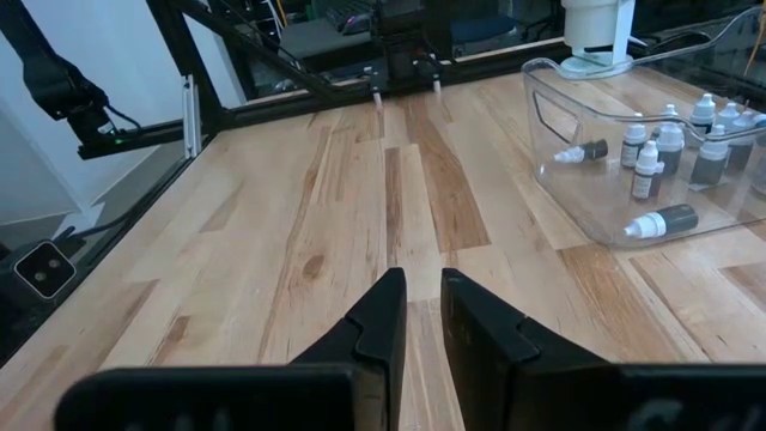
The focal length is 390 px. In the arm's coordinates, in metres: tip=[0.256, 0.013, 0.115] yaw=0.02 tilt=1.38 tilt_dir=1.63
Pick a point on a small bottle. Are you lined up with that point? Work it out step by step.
Small bottle: at (672, 220)
Spot straight below the gripper: below the picture
Gap right in the picture ≈ 0.176 m
Gap up in the picture ≈ 0.151 m
Picture right, in the arm's axes = (cos(yaw), sin(yaw)) = (cos(0.02), sin(0.02)) = (1.000, 0.020)
Picture up, in the arm's axes = (-sin(yaw), cos(yaw)) = (-0.020, 1.000)
Move = gap right × picture right + gap up × picture up = 0.176 × (1.000, 0.020) + 0.151 × (-0.020, 1.000) = (0.173, 0.155) m
Target = tip + move = (0.256, 0.013) + (0.173, 0.155) = (0.429, 0.168) m
Distance to move = √(0.173² + 0.155²) = 0.232 m
Lined up (within 0.02 m)? 0.232 ≥ 0.02, so no
